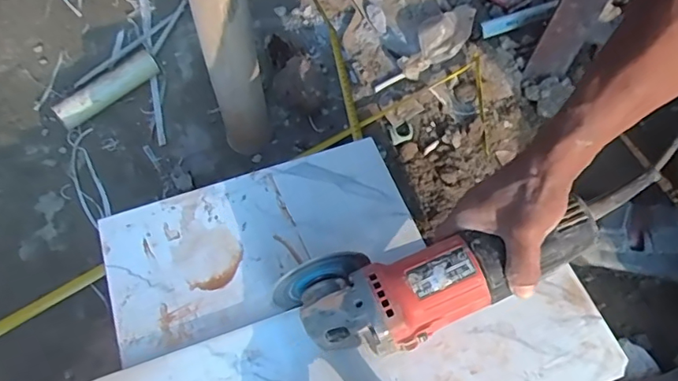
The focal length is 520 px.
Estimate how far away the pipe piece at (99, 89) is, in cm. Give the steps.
Edges: (59, 120), (154, 59)
Actual size: about 17.5 cm
Size in pixels = sqrt((154 - 59)^2 + (120 - 59)^2) = 113 px
Distance = focal length * actual size / size in pixels = 520 * 17.5 / 113 = 80.5 cm
